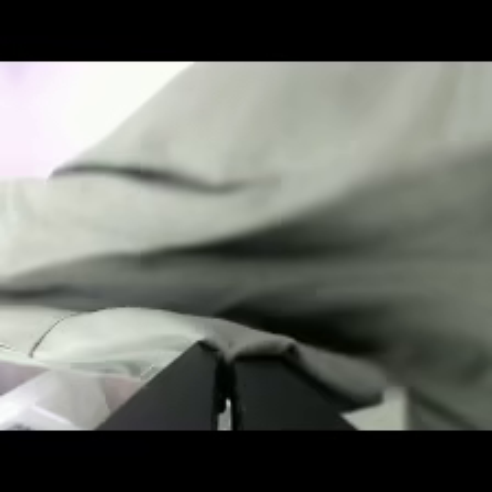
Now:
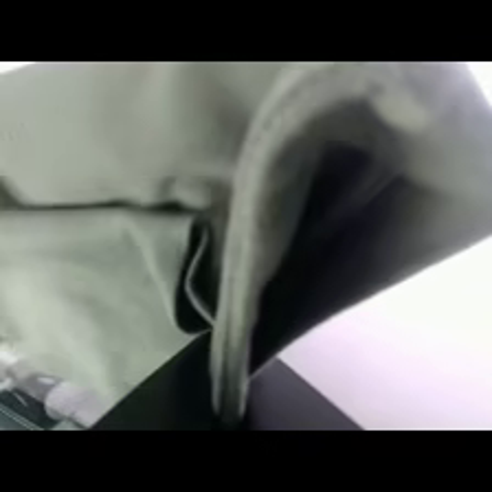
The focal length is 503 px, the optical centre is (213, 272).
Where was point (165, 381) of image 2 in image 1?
on the gripper
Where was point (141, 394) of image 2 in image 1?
on the gripper
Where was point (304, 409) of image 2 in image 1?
on the gripper
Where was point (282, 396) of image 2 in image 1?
on the gripper
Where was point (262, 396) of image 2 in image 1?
on the gripper
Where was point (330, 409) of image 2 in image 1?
on the gripper
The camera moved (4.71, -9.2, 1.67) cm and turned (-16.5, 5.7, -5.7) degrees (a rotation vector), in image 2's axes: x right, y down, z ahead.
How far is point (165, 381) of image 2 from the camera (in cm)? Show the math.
Match in image 1: it moves with the camera, so can't triangulate
Depth by eye ≈ 11.9 cm
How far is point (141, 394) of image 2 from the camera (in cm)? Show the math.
Match in image 1: it moves with the camera, so can't triangulate
Depth by eye ≈ 11.4 cm
